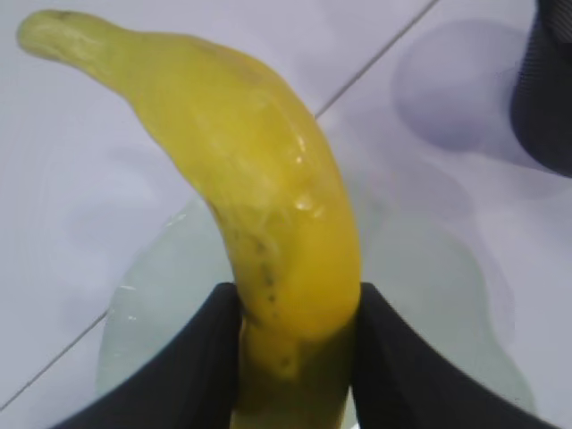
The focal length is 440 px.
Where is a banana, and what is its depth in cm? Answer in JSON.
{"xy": [259, 188], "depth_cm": 8.9}
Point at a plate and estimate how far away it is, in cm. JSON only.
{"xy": [429, 295], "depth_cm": 24.4}
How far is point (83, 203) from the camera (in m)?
0.335
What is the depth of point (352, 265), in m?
0.099
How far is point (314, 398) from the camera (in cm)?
10.0
